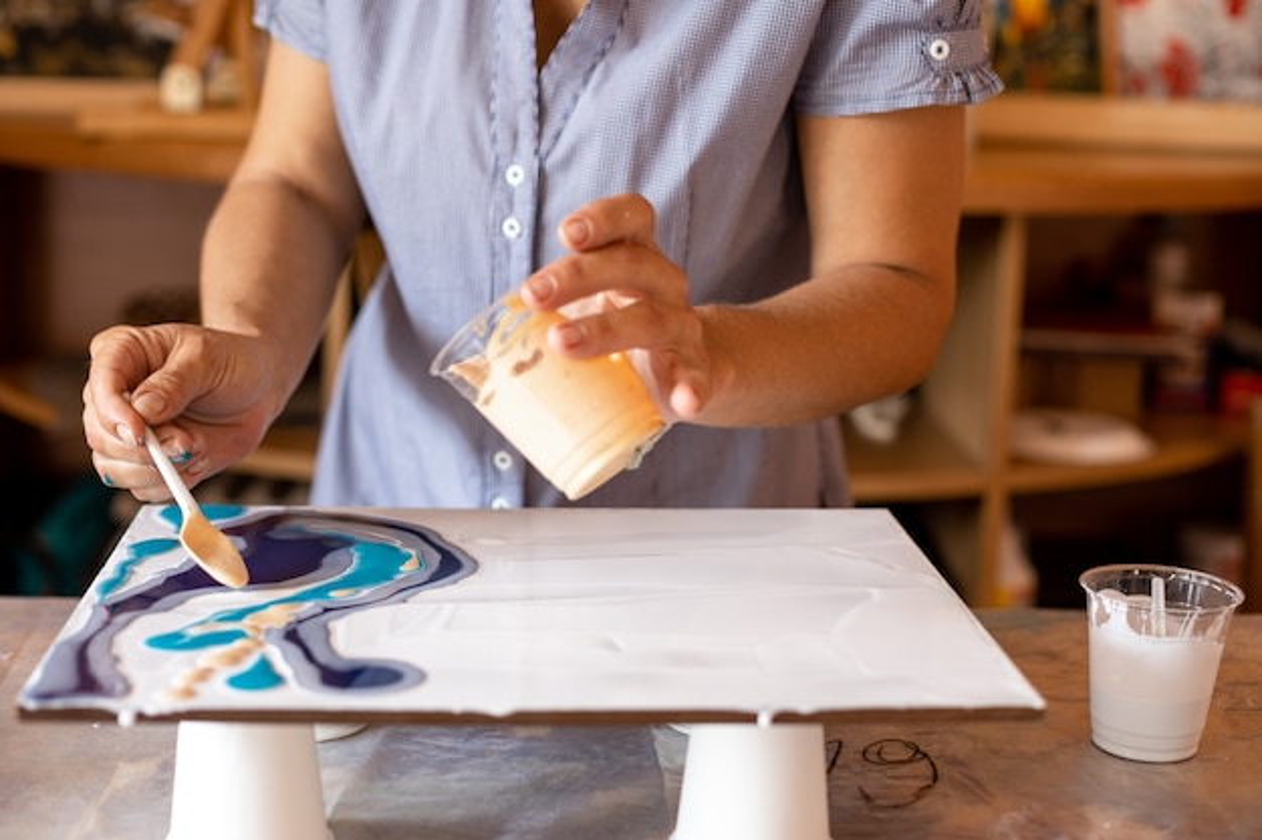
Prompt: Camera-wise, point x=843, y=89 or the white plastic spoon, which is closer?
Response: The white plastic spoon sits closer.

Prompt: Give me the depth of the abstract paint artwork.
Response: Estimated at 42.5 in.

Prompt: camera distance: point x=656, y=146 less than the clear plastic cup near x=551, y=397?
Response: Nope.

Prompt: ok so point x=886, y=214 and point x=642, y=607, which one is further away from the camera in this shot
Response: Point x=886, y=214 is further away.

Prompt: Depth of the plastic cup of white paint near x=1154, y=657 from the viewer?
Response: 45.5 in.

